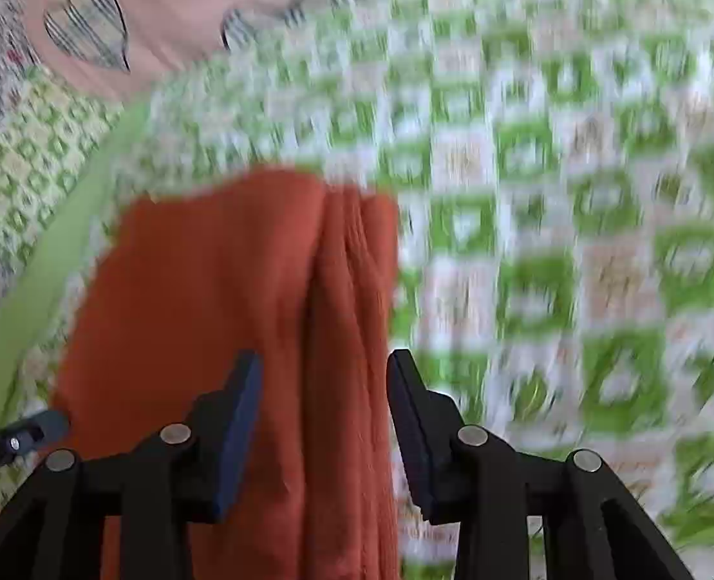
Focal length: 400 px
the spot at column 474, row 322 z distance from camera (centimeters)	18.6
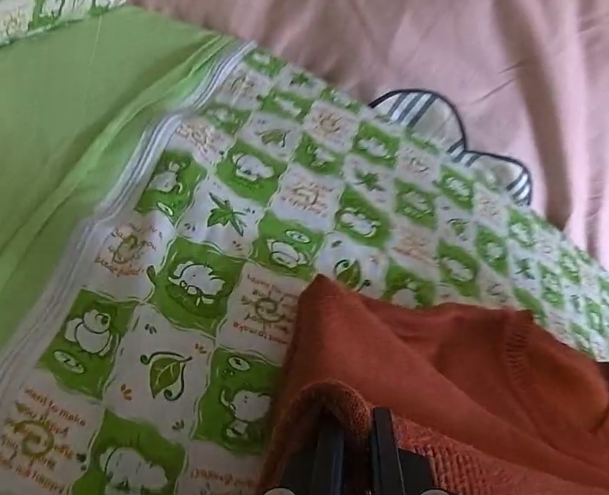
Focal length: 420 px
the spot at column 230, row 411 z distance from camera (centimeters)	16.2
